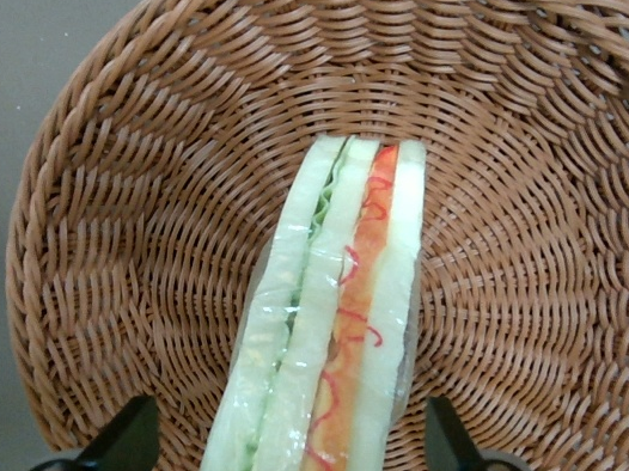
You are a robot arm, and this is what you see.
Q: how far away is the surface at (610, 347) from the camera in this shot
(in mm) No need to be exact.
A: approximately 204 mm
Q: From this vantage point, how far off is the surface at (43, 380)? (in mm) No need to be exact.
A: approximately 197 mm
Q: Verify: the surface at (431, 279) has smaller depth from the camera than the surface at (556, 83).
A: no
